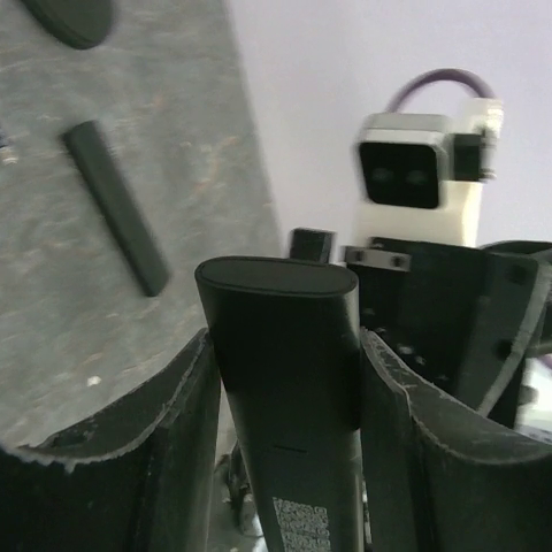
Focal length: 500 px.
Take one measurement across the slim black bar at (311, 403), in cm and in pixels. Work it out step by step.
Physical size ~ 3.5 cm
Opposite edges: (230, 406), (357, 402)
Apparent size = sqrt((357 - 230)**2 + (406 - 402)**2) = 127 px
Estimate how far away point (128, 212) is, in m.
0.411
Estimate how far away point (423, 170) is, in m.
0.231
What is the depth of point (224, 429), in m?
0.524
